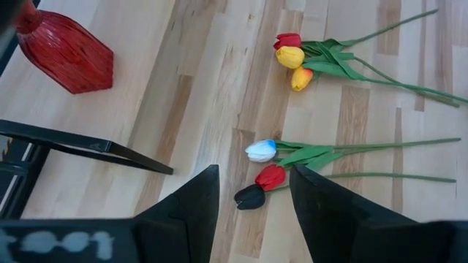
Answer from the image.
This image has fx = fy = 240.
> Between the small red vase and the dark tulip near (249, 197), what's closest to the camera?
The small red vase
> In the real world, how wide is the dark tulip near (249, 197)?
4cm
